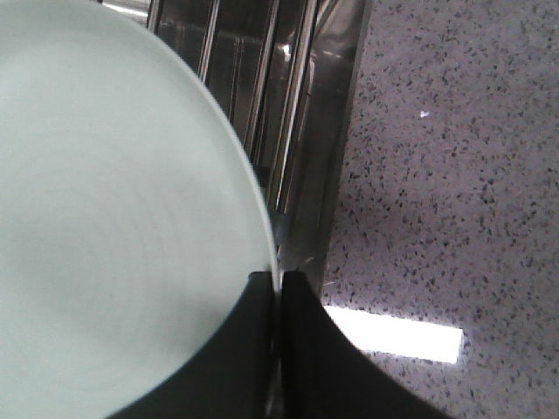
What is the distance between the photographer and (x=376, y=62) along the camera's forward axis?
202 millimetres

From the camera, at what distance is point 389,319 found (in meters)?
0.198

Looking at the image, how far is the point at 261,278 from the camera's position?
108 millimetres

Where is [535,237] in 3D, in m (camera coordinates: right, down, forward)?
(0.120, 0.020, 0.204)

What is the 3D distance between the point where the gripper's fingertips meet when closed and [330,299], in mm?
83

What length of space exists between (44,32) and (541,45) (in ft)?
0.721

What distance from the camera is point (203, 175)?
0.155 meters

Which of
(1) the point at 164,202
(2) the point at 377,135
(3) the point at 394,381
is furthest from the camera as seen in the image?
(2) the point at 377,135

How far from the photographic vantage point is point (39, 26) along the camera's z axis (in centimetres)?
15.6

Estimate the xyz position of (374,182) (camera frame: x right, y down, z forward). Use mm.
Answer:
(43, -6, 200)

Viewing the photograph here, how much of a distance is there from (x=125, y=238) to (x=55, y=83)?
2.60 inches

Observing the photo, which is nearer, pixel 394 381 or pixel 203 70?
pixel 394 381

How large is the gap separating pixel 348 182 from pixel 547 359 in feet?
0.413

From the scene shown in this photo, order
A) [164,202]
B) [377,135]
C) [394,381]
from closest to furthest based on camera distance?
[394,381], [164,202], [377,135]

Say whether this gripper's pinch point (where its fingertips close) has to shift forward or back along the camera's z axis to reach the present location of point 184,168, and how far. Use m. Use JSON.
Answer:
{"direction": "forward", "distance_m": 0.037}

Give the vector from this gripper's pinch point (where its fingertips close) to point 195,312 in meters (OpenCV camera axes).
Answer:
(-0.032, 0.014, 0.038)

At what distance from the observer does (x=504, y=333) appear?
0.202 m

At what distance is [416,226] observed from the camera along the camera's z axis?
7.92 inches

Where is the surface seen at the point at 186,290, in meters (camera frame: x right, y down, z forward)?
(-0.036, 0.035, 0.160)

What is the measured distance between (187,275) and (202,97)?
0.223ft

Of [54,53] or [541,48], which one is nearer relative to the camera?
[54,53]

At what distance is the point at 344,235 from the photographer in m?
0.199

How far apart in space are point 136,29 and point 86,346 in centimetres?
12.4

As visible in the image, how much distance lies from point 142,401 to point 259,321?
3.1 cm

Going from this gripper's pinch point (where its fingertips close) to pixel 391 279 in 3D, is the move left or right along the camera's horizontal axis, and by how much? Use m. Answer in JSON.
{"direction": "right", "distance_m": 0.051}

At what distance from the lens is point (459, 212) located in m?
0.203

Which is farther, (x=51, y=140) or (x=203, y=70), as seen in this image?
(x=203, y=70)
